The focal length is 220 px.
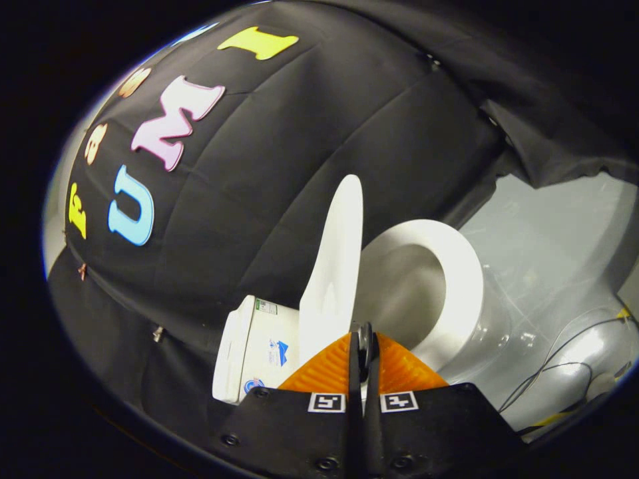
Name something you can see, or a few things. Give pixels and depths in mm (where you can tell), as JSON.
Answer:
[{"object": "raised white plastic toilet lid", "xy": [337, 259]}, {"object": "white oval seat ring", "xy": [461, 279]}, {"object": "pale floor", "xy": [551, 233], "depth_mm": 375}, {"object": "white tank", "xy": [251, 346], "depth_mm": 414}]

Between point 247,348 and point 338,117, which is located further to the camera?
point 338,117

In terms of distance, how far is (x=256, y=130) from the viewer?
57.8cm

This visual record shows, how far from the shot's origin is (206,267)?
0.774 meters

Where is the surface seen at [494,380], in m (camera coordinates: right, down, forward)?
(0.395, 0.395, 0.282)

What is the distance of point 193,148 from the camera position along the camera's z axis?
1.892 feet

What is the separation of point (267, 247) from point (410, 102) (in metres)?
0.756

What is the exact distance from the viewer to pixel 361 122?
58.2cm

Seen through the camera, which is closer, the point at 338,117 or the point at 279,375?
the point at 279,375

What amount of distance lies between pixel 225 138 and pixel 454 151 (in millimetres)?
796

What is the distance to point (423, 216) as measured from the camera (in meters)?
0.750

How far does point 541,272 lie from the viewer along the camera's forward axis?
0.354 meters

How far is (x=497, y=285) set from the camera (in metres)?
0.467

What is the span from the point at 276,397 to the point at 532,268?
0.688 meters

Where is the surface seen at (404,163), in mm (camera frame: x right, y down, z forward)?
(272, -300, 652)

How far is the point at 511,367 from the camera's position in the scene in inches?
10.69

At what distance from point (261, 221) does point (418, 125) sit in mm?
645

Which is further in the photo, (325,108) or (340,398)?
(325,108)
